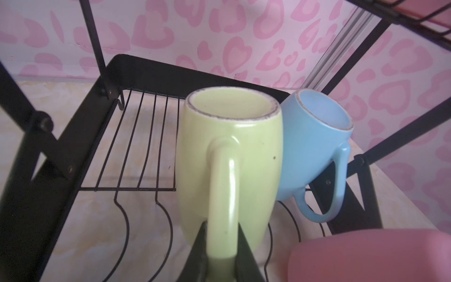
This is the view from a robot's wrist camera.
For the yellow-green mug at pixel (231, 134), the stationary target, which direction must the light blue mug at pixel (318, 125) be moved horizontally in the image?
Left

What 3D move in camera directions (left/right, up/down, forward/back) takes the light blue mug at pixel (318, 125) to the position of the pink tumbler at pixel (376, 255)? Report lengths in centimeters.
1.3cm to the right, 7.6cm down, 3.6cm back

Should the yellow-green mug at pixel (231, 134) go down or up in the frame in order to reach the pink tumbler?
Down

